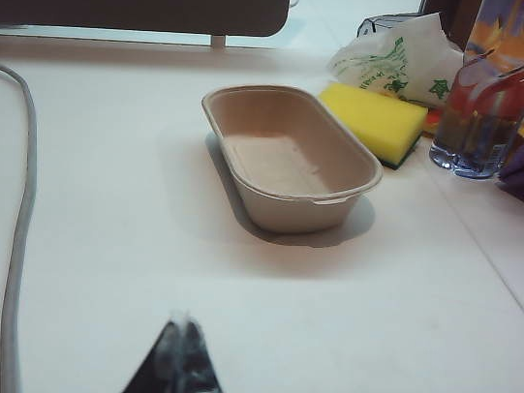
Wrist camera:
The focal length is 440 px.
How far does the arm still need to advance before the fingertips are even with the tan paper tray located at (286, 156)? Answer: 30.2 centimetres.
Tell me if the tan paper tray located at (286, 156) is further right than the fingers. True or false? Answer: True.
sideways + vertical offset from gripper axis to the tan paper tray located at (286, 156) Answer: 6.7 centimetres right; 13.7 centimetres down.
